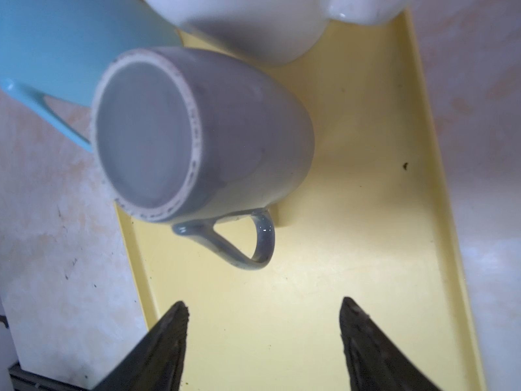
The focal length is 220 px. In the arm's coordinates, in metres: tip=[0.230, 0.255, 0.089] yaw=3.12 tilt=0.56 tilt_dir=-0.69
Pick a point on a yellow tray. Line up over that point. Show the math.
Yellow tray: pixel (348, 237)
Where the gripper would land: (305, 246)
Gap right in the picture ≈ 0.029 m
Gap up in the picture ≈ 0.012 m
Picture right, in the arm's axes = (cos(yaw), sin(yaw)) = (cos(3.12), sin(3.12)) = (-1.000, 0.022)
Picture up, in the arm's axes = (-sin(yaw), cos(yaw)) = (-0.022, -1.000)
Move = gap right * picture right + gap up * picture up = 0.029 * (-1.000, 0.022) + 0.012 * (-0.022, -1.000) = (-0.029, -0.011) m
Target = tip + move = (0.230, 0.255) + (-0.029, -0.011) = (0.201, 0.244) m
Distance to move = sqrt((-0.029)^2 + (-0.011)^2) = 0.031 m
Lined up before the move (within 0.02 m)? 0.031 >= 0.02, so no
